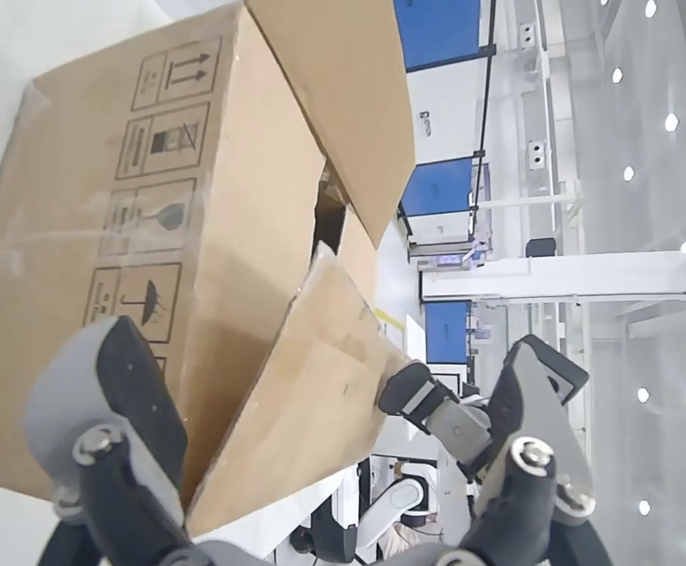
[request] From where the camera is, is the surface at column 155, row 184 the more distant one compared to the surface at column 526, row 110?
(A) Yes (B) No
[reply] (B) No
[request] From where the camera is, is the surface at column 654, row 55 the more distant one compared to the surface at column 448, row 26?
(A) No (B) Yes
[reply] (B) Yes
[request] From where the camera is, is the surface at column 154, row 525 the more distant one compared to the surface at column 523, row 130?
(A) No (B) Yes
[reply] (A) No
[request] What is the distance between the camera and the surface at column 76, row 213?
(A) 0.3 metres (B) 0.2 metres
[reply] (B) 0.2 metres
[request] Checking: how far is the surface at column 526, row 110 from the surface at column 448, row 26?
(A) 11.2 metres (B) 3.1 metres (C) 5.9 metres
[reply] (C) 5.9 metres
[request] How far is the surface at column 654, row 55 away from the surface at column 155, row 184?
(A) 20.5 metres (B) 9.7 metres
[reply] (B) 9.7 metres
